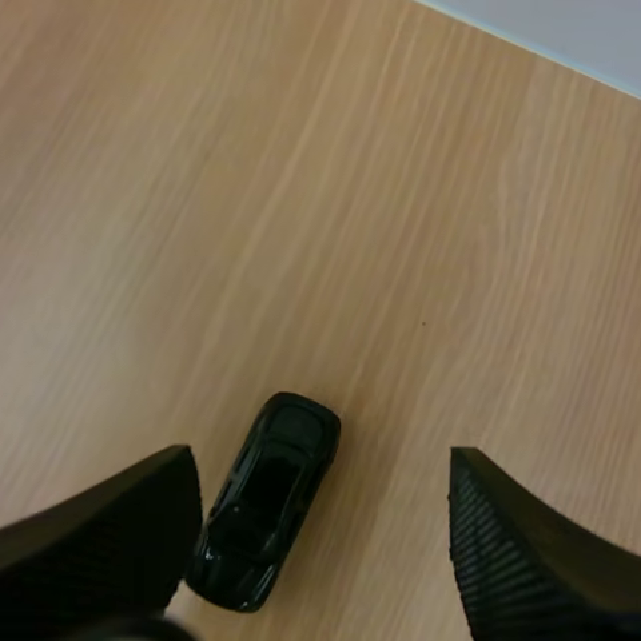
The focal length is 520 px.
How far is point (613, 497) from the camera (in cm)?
19.1
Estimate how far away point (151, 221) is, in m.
0.185
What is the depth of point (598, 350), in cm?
19.9
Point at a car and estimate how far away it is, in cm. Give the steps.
Position in the image: (253, 526)
Endpoints: (215, 604), (313, 400)
Size in the image = √((313 - 215)² + (604 - 400)²) = 226 px
Physical size ≈ 6.6 cm
Distance from the camera = focal length × physical size / size in the image = 520 × 6.6 / 226 = 15.2 cm
